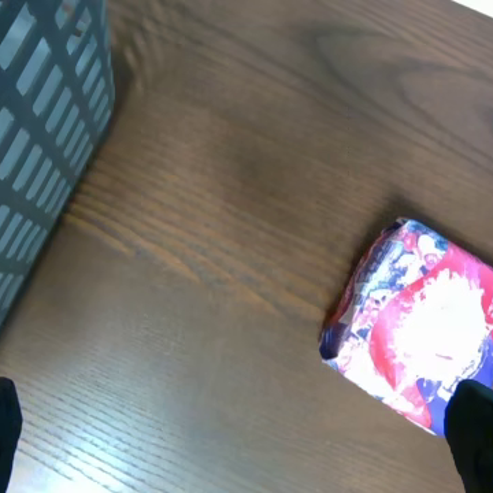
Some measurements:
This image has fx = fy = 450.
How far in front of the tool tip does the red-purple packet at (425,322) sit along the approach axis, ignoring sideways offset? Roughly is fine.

~19 cm

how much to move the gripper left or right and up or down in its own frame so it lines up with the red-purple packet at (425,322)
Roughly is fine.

right by 14 cm, then down by 12 cm

